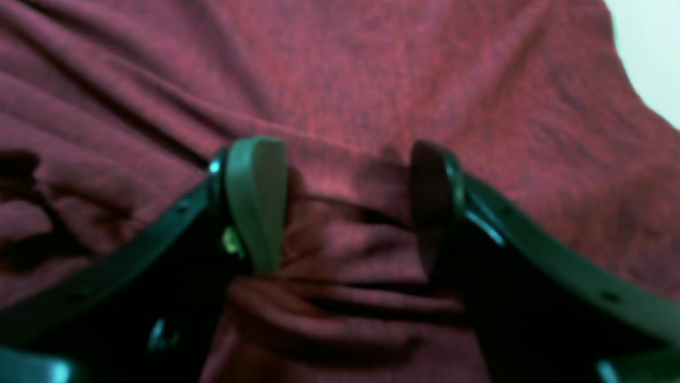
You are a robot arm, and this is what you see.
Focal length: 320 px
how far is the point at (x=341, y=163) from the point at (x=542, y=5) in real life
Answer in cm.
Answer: Between the point at (x=542, y=5) and the point at (x=341, y=163), the distance is 13.8 centimetres.
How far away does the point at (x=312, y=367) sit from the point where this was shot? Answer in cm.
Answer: The camera sees the point at (x=312, y=367) at a depth of 10.5 centimetres.
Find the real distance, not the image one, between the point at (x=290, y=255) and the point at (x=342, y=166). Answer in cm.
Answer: The distance of the point at (x=290, y=255) from the point at (x=342, y=166) is about 3.8 centimetres.
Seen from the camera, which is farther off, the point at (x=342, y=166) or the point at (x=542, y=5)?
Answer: Given the point at (x=342, y=166) and the point at (x=542, y=5), the farther one from the lens is the point at (x=542, y=5).
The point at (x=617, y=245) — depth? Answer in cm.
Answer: The distance from the camera to the point at (x=617, y=245) is 11.4 centimetres.
